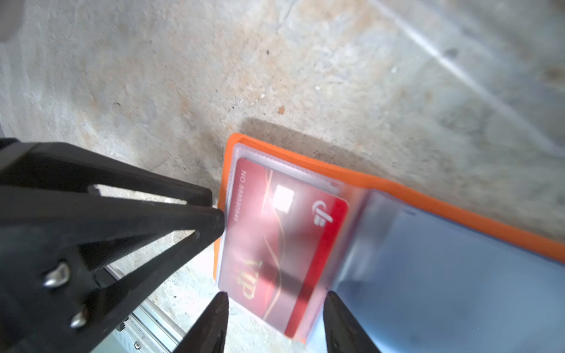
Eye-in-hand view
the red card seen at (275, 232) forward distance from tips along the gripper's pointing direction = 1.9 centimetres
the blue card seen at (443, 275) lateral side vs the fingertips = right
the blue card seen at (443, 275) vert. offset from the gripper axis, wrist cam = 2.6 centimetres up
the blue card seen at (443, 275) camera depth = 7.6 centimetres
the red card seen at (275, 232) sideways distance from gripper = 0.3 centimetres to the right
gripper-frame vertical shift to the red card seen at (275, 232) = 2.4 centimetres up
